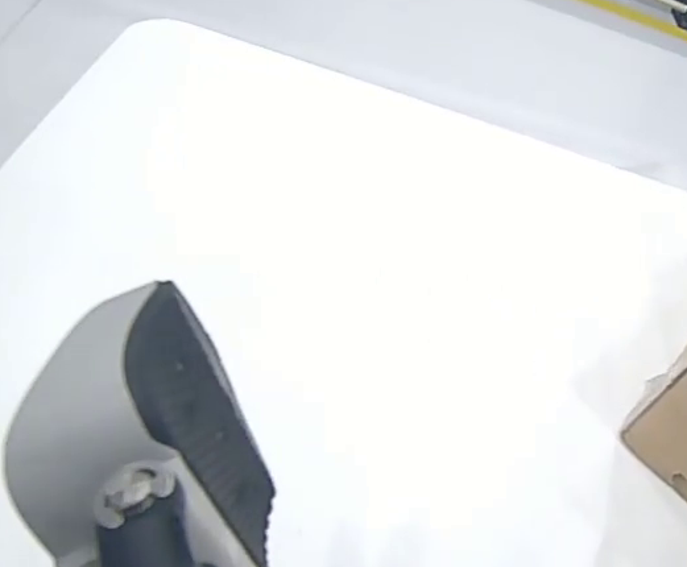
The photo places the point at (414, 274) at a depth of 370mm.
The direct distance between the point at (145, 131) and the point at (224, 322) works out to 142mm.
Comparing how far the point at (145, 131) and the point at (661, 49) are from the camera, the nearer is the point at (145, 131).
